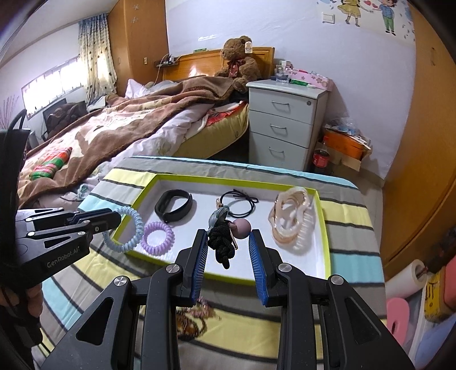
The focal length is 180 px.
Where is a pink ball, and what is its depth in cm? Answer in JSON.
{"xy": [241, 228], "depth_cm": 12.3}
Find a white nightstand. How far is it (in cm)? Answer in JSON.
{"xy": [285, 113], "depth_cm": 81.9}
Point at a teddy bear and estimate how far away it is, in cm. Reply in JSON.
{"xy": [242, 68], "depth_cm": 89.0}
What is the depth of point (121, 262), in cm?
20.4
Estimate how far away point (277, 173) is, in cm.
33.5
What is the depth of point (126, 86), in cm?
169.1
